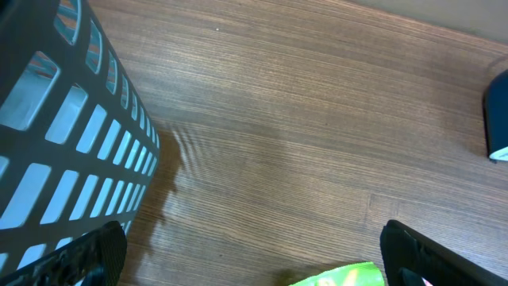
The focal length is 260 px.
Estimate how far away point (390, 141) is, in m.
0.347
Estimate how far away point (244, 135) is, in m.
0.338
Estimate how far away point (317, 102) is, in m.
0.355
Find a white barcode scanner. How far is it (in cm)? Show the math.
Position in the image: (496, 92)
Edges: (495, 78), (495, 161)
Span in the image = 161 − 78 = 83 px
True span ≈ 11.2 cm
Distance from the camera = focal length × true span / span in the image = 260 × 11.2 / 83 = 35.1 cm
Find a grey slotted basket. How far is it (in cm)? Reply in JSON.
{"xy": [82, 158], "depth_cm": 14.3}
